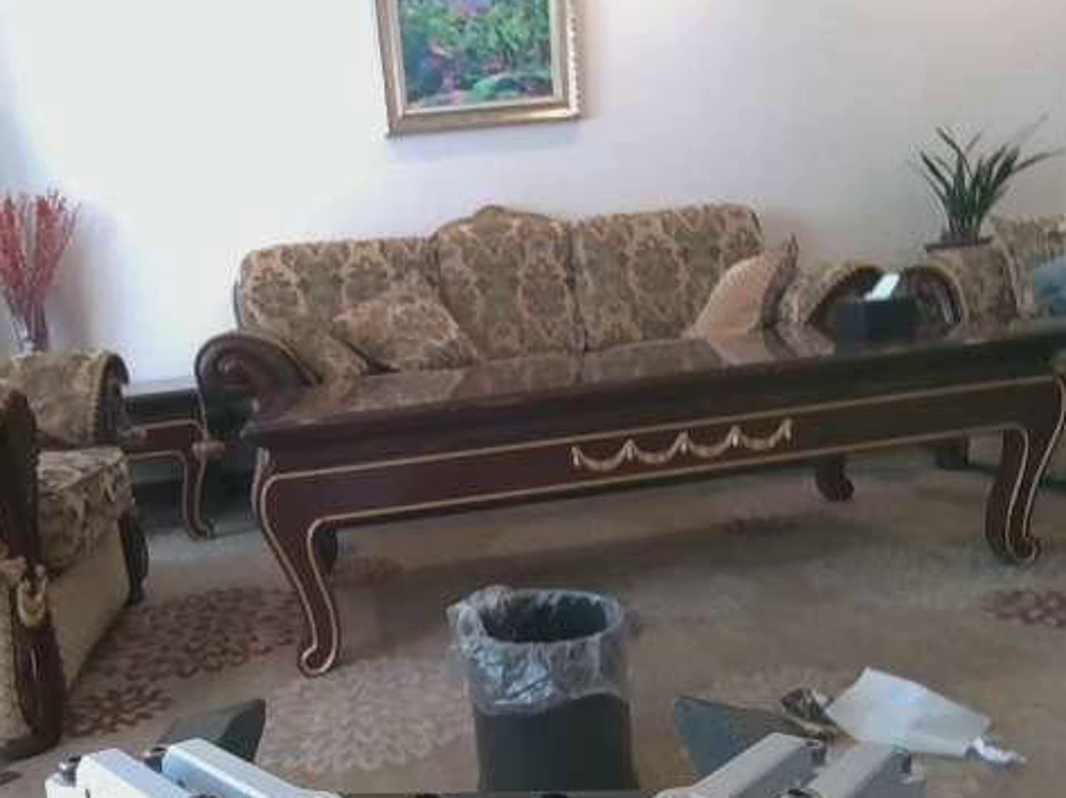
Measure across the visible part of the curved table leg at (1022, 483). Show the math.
Actual span ≈ 36.6 cm
Opposite edges: (1008, 559), (1040, 389)
Apparent span = √((1040 − 1008)² + (559 − 389)²) = 173 px
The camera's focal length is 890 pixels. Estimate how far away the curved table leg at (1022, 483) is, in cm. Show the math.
Depth = focal length × actual span / apparent span = 890 × 36.6 / 173 = 188.3 cm
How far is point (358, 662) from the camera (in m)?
1.81
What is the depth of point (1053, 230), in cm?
252.4
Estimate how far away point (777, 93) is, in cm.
365.1
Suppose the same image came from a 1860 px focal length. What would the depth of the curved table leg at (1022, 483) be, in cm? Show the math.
Depth = focal length × actual span / apparent span = 1860 × 36.6 / 173 = 393.5 cm
